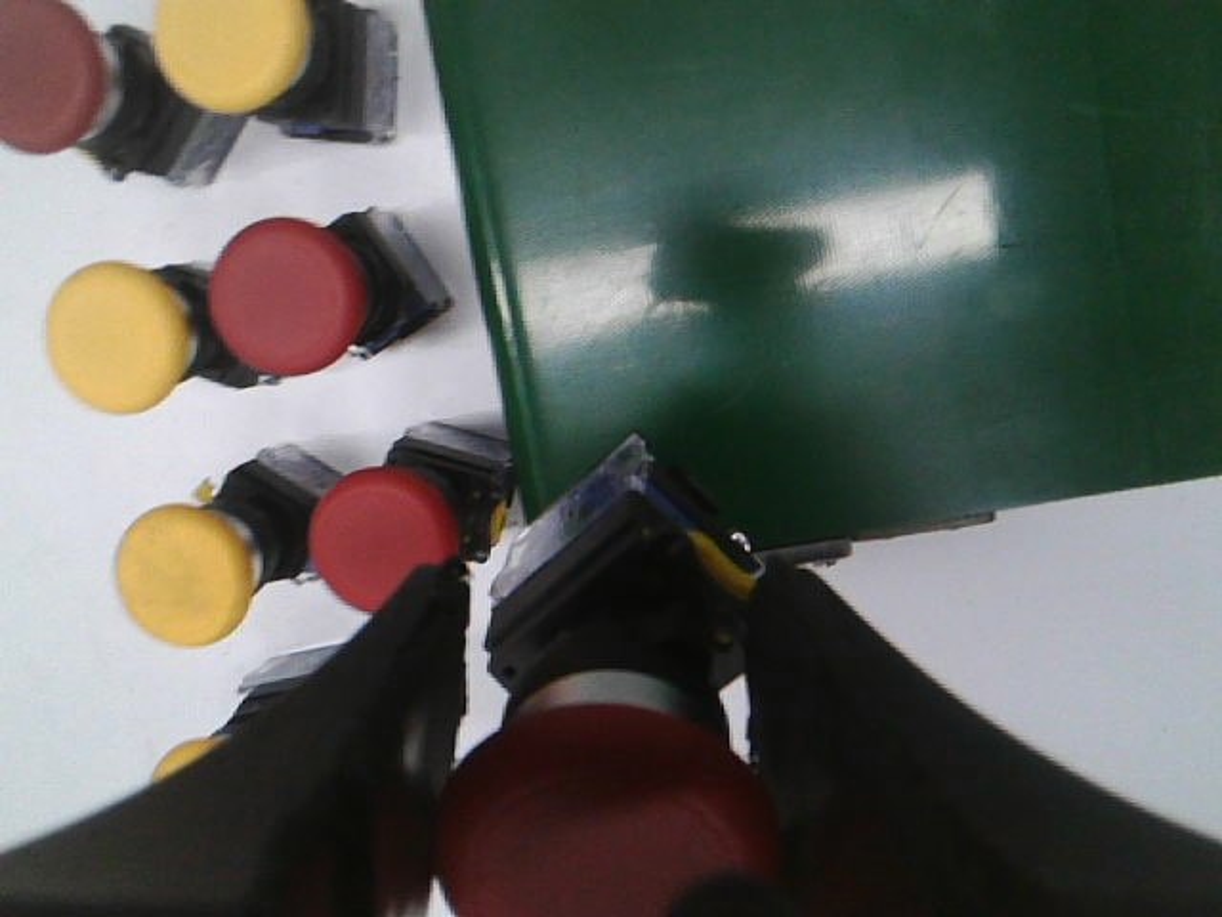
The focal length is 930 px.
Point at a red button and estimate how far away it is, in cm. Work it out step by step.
Position in the image: (291, 295)
Edge pixels: (210, 296), (367, 296)
Apparent size = 367 - 210 = 157 px
Real size ~ 3.9 cm
Depth = focal length * real size / apparent size = 930 * 3.9 / 157 = 23.1 cm
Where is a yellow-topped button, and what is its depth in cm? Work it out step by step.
Position in the image: (184, 564)
Edge pixels: (186, 505), (186, 644)
Apparent size = 644 - 505 = 139 px
Real size ~ 3.7 cm
Depth = focal length * real size / apparent size = 930 * 3.7 / 139 = 24.8 cm
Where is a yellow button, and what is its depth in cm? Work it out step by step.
Position in the image: (231, 56)
Edge pixels: (159, 57), (308, 57)
Apparent size = 308 - 159 = 149 px
Real size ~ 3.5 cm
Depth = focal length * real size / apparent size = 930 * 3.5 / 149 = 21.8 cm
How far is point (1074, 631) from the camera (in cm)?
28.7
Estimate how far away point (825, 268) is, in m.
0.213
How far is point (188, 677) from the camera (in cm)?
33.4
